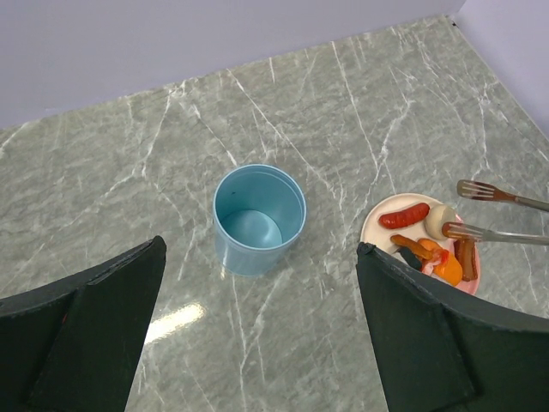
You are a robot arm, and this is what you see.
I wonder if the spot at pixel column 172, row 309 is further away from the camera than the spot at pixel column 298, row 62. no
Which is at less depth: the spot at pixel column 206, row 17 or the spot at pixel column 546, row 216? The spot at pixel column 206, row 17 sits closer.
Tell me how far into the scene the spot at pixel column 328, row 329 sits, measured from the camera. Approximately 493 mm.
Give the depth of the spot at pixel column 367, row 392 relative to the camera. Around 469 mm.
